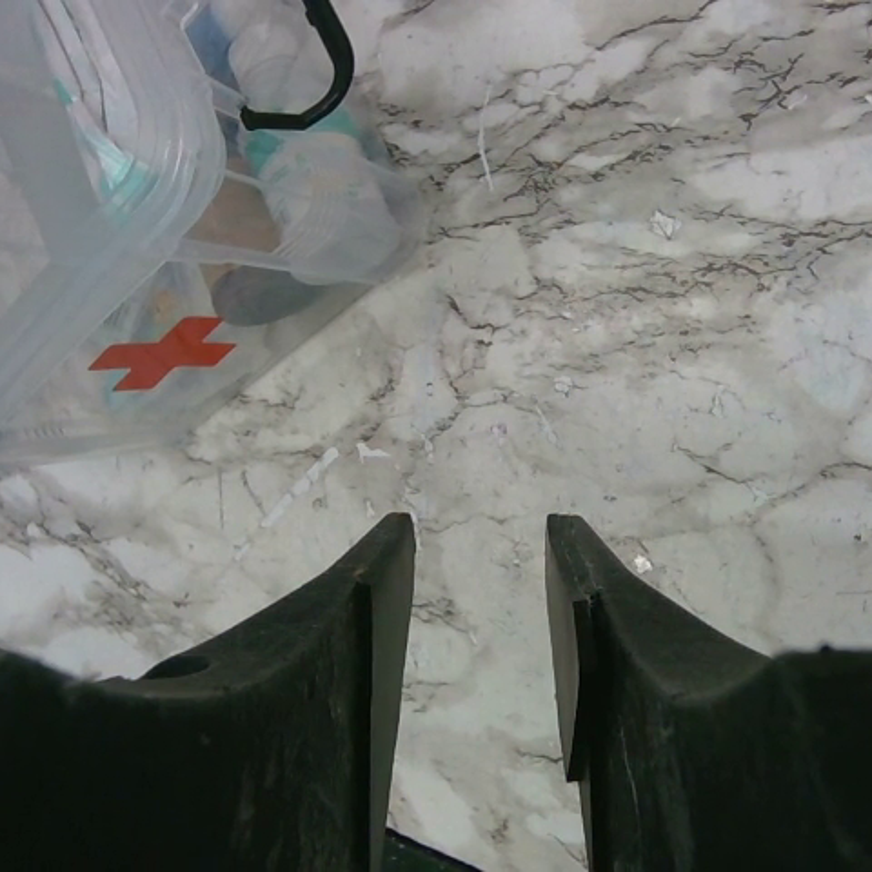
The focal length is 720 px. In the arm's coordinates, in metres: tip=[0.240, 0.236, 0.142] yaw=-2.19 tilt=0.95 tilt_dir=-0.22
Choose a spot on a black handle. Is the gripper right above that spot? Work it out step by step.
Black handle: pixel (340, 82)
Going straight down, the gripper lands at: (653, 479)
Gap right in the image ≈ -0.079 m
Gap up in the image ≈ 0.129 m
Image right, in the arm's axes = (cos(yaw), sin(yaw)) = (cos(-2.19), sin(-2.19)) = (-0.580, -0.814)
Image up, in the arm's axes = (-sin(yaw), cos(yaw)) = (0.814, -0.580)
Move = gap right × image right + gap up × image up = -0.079 × (-0.580, -0.814) + 0.129 × (0.814, -0.580) = (0.151, -0.011) m
Goal = tip + move = (0.240, 0.236) + (0.151, -0.011) = (0.391, 0.225) m
Distance to move = √(0.151² + (-0.011)²) = 0.151 m
Lined up (within 0.02 m)? 0.151 ≥ 0.02, so no
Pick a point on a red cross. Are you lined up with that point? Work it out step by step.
Red cross: pixel (151, 362)
Going straight down, the gripper lands at: (653, 479)
Gap right in the image ≈ -0.186 m
Gap up in the image ≈ 0.046 m
Image right, in the arm's axes = (cos(yaw), sin(yaw)) = (cos(-2.19), sin(-2.19)) = (-0.580, -0.814)
Image up, in the arm's axes = (-sin(yaw), cos(yaw)) = (0.814, -0.580)
Move = gap right × image right + gap up × image up = -0.186 × (-0.580, -0.814) + 0.046 × (0.814, -0.580) = (0.145, 0.125) m
Goal = tip + move = (0.240, 0.236) + (0.145, 0.125) = (0.385, 0.361) m
Distance to move = √(0.145² + 0.125²) = 0.191 m
Lined up (within 0.02 m)? 0.191 ≥ 0.02, so no
